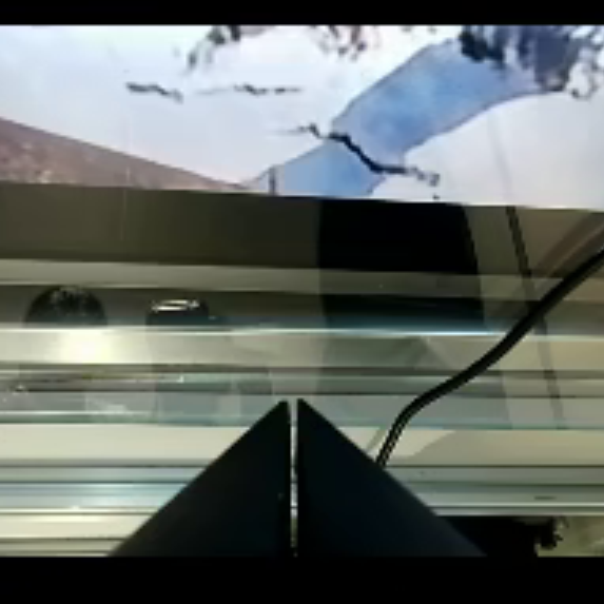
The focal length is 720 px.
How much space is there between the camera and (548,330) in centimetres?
49.7

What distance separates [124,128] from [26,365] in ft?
0.909

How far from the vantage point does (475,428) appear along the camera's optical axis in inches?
19.80

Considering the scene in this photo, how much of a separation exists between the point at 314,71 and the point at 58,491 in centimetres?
39.0

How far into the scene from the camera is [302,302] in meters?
0.485

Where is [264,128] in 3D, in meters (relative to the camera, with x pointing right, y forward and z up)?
(-0.012, 0.221, 0.053)

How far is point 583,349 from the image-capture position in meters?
0.502

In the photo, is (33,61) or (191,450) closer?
(33,61)

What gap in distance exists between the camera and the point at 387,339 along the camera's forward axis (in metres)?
0.490

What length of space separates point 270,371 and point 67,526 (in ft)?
0.624

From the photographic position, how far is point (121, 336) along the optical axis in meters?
0.459

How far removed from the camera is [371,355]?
49.1cm

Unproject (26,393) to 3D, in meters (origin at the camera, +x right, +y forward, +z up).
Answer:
(-0.176, 0.453, -0.059)

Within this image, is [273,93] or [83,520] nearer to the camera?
[273,93]

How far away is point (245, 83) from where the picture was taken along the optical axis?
0.208 m

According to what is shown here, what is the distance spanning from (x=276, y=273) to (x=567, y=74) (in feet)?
0.948

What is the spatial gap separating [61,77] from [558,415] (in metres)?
0.407

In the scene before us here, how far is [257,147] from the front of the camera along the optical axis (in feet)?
0.740

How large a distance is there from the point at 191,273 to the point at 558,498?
0.321 m

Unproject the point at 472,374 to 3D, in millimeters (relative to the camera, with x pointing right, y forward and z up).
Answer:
(112, 483, -48)

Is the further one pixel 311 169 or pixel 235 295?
pixel 235 295
